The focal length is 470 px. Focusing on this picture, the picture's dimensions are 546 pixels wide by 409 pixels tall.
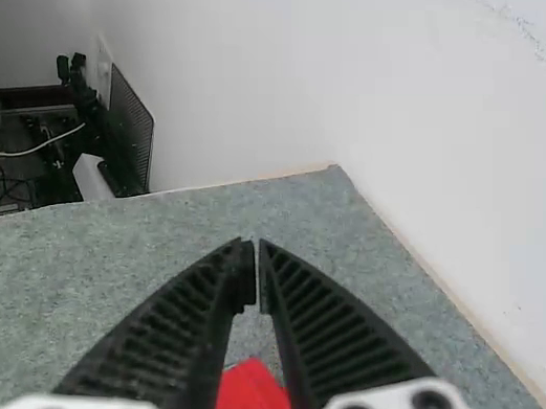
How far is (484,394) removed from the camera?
0.370 m

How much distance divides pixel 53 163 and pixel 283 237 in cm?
116.6

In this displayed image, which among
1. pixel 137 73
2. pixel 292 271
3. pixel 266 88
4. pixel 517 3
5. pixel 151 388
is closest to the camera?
pixel 151 388

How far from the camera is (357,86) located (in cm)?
48.9

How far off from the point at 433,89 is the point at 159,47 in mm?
644

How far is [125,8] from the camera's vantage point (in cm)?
101.8

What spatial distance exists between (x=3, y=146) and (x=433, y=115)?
1.365 metres

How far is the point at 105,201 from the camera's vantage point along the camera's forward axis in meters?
0.433

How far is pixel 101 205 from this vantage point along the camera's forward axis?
0.429m

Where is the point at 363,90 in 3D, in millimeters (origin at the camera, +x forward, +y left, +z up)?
(483, -92, 117)

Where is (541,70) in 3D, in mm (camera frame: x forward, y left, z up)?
(331, -190, 95)

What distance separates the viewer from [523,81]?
34.3 centimetres

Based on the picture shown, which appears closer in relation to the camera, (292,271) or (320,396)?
(320,396)

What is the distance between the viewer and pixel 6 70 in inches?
54.70

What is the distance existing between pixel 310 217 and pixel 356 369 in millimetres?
387

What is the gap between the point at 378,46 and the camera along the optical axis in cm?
45.2

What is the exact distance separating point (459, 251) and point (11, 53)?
137.9 centimetres

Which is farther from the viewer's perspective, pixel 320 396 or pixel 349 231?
pixel 349 231

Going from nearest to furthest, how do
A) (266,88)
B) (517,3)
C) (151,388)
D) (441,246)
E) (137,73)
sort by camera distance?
(151,388), (517,3), (441,246), (266,88), (137,73)

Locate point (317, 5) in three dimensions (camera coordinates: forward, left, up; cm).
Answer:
(51.4, -4.8, 21.8)

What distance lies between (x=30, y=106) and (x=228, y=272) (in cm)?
158.1

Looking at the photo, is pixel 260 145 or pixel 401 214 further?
pixel 260 145

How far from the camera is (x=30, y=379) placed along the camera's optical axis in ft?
1.023
